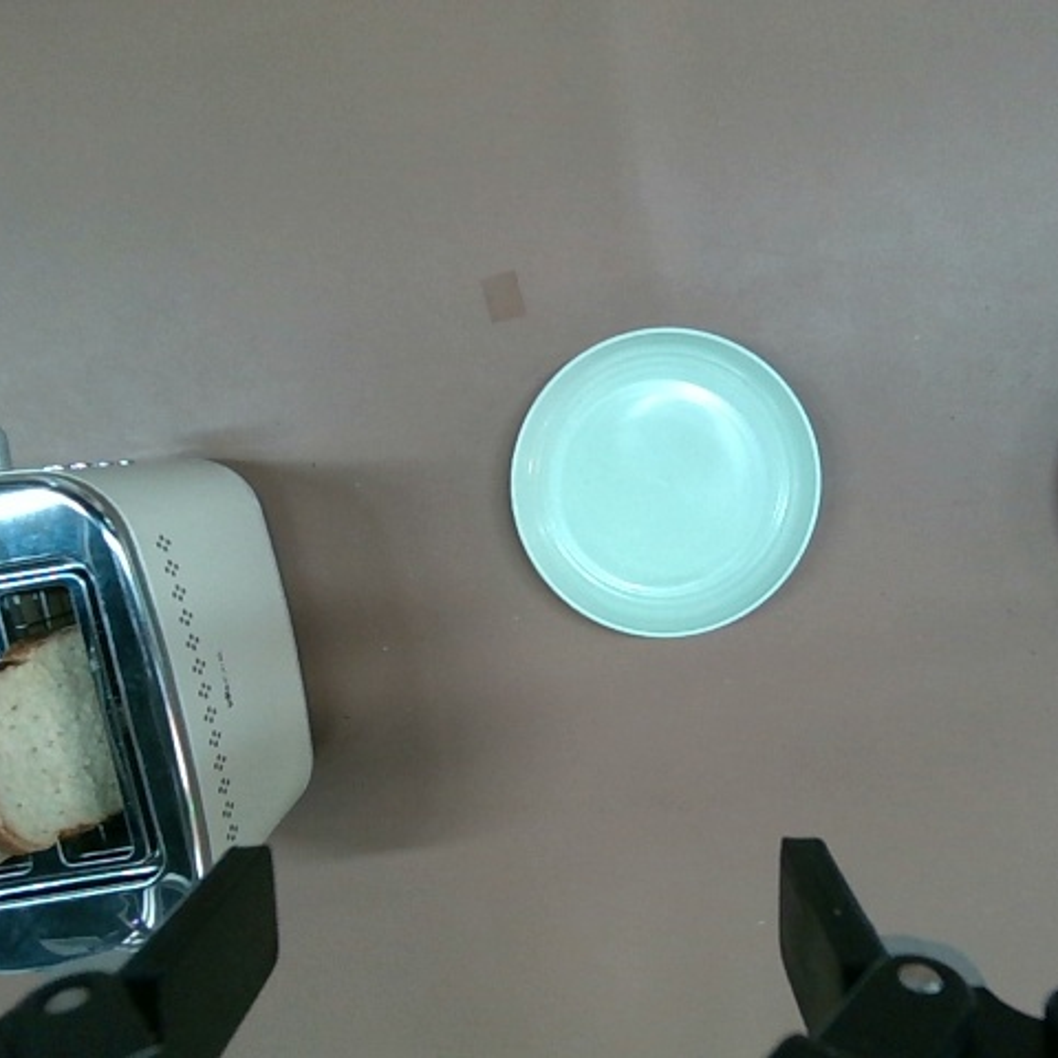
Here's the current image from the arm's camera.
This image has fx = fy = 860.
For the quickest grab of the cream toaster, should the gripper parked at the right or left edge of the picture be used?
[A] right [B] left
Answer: [B] left
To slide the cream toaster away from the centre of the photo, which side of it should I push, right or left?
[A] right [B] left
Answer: [A] right
